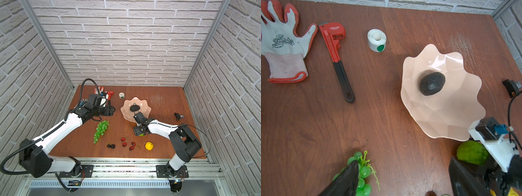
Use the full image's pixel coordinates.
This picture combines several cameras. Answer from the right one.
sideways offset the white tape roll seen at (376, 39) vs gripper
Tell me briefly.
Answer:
Best guess: 82 millimetres to the left.
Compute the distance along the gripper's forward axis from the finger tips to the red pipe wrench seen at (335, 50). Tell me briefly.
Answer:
Roughly 261 millimetres.
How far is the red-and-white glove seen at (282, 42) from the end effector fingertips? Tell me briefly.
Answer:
My estimate: 389 millimetres.
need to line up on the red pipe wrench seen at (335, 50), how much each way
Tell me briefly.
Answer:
Roughly 184 millimetres to the left and 68 millimetres up.
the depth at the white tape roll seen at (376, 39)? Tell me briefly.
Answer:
It's about 338 millimetres away.
